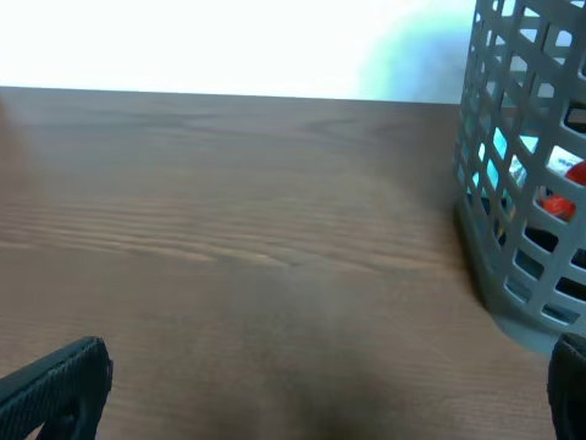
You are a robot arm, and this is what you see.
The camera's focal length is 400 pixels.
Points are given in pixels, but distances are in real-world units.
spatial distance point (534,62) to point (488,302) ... 17 cm
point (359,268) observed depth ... 33 cm
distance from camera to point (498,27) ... 25 cm
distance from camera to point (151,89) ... 62 cm
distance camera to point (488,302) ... 29 cm
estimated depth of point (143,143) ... 49 cm
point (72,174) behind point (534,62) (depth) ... 24 cm
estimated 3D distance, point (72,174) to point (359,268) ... 33 cm
